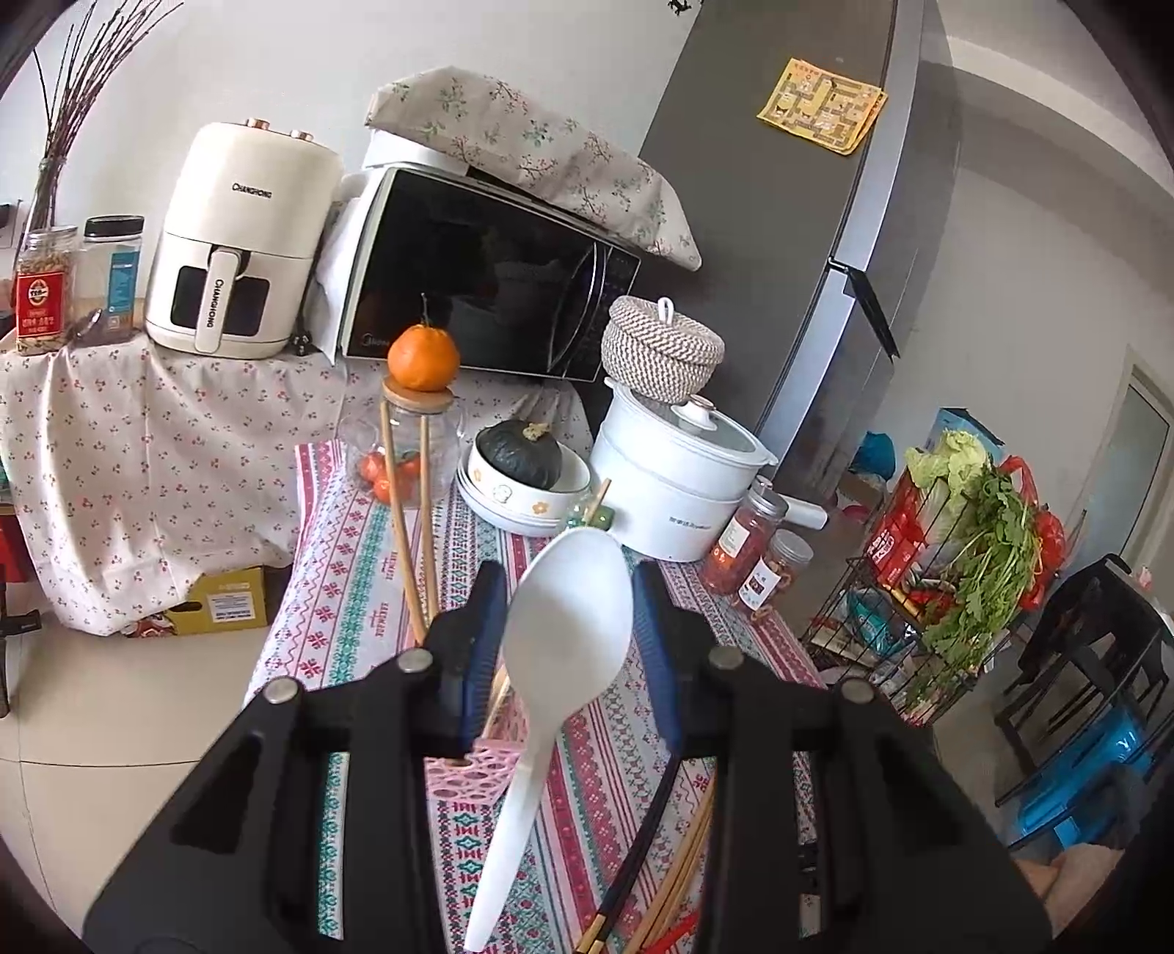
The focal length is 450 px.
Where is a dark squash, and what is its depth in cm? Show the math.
Position in the image: (519, 448)
Edge pixels: (478, 446), (561, 459)
Apparent span = √((561 - 478)² + (459 - 446)²) = 84 px
Actual span ≈ 9.9 cm
Distance = focal length × actual span / apparent span = 450 × 9.9 / 84 = 53.0 cm
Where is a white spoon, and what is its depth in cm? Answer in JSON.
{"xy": [569, 624], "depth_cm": 12.7}
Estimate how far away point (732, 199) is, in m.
0.75
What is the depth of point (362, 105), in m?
0.56
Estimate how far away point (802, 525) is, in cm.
67.6
